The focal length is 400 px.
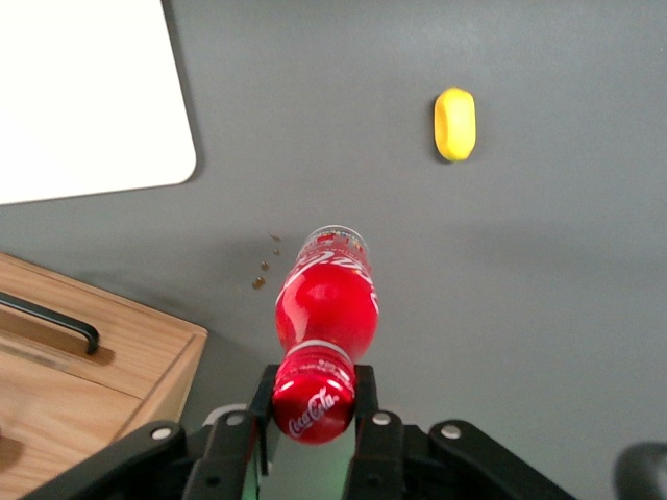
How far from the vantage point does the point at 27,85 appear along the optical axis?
19.11 inches

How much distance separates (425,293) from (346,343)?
0.425 m

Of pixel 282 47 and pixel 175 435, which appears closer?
pixel 175 435

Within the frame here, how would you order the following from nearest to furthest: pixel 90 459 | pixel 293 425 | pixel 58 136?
pixel 90 459
pixel 293 425
pixel 58 136

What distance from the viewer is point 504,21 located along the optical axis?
0.459 m

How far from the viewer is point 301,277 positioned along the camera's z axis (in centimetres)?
18.7

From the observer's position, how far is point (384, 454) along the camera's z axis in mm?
91

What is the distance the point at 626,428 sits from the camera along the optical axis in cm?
64.3

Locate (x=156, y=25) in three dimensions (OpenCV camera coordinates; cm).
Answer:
(-21.1, -26.2, 46.2)

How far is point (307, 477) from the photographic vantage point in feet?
2.243

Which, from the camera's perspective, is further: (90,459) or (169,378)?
(169,378)

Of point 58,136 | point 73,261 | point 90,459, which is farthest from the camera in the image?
point 73,261

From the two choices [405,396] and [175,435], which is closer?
[175,435]

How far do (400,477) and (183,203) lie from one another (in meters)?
0.515

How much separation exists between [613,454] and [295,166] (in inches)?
27.38

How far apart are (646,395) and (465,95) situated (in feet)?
1.816

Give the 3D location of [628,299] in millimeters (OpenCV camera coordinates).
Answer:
(416, 70, 569)

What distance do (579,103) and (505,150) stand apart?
3.98 inches

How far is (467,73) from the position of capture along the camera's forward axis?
1.565 feet

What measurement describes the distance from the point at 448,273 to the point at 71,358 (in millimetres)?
474

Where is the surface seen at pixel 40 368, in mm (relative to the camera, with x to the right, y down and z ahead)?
(-314, 124, 418)

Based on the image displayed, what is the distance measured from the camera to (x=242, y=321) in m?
0.589

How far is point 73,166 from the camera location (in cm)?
51.5
